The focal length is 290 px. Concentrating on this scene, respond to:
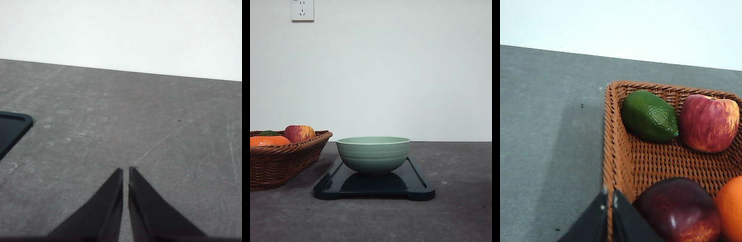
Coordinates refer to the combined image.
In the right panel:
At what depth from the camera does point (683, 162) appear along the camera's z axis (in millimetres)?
349

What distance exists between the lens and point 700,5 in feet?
2.21

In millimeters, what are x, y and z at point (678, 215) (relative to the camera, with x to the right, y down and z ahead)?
(40, 65, 198)

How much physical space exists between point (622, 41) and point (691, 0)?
18.1 centimetres

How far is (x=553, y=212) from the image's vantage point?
27.1 cm

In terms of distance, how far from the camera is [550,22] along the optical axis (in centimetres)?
67.7

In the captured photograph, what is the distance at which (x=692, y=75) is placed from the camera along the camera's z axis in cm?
68.3

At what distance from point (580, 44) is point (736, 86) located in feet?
1.24

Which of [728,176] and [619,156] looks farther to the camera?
[728,176]

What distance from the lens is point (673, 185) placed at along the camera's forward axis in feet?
0.72

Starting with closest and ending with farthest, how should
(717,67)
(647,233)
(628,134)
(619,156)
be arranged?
(647,233)
(619,156)
(628,134)
(717,67)

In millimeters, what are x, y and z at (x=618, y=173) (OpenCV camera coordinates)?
(-2, 42, 231)

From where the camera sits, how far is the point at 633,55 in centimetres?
72.5

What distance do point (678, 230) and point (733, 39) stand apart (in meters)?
0.63

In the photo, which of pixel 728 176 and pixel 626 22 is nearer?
pixel 728 176

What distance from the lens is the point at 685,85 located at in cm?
61.8

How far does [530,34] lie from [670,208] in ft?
2.00
